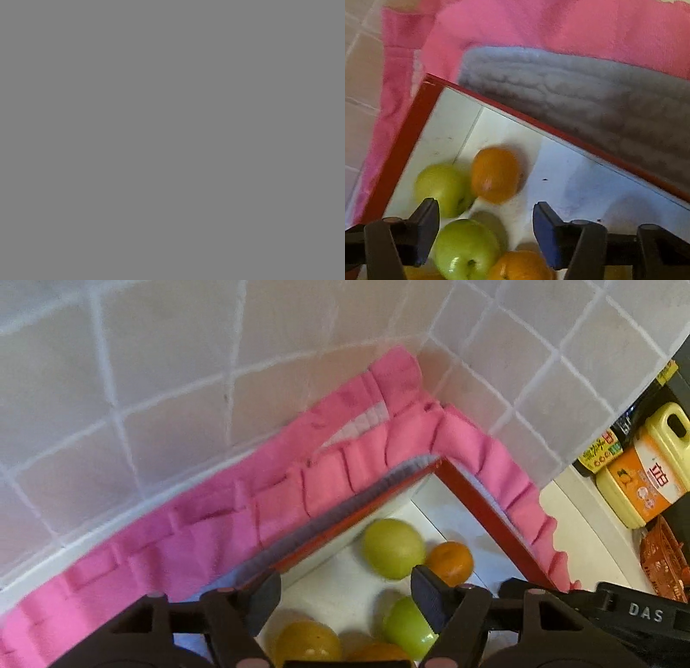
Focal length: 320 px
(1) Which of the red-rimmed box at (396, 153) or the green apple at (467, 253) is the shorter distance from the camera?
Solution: green apple
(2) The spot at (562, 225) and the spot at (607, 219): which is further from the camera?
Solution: spot at (607, 219)
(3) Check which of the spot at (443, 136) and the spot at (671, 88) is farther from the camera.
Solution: spot at (443, 136)
